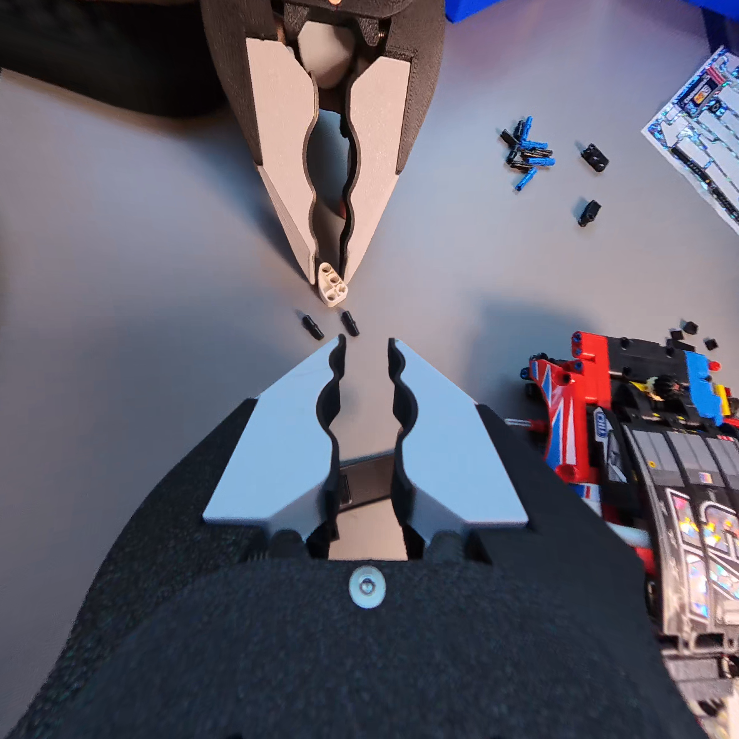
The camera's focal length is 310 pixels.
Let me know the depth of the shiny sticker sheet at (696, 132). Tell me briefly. Roughly 29.3 centimeters.
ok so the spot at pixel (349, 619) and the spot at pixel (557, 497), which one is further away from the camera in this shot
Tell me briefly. Farther: the spot at pixel (557, 497)
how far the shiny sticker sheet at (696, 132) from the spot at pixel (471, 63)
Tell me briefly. Just about 23.0 centimeters.
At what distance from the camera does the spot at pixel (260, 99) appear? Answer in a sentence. It's about 12.7 centimeters away.
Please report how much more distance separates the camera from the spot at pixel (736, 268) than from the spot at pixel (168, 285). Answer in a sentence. The gap is 10.3 centimeters.
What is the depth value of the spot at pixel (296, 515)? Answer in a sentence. It's about 6.6 centimeters away.
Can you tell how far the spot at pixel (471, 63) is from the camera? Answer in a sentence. The spot at pixel (471, 63) sits about 25.4 centimeters away.
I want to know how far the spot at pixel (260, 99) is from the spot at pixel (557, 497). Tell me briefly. 17.3 centimeters or so.
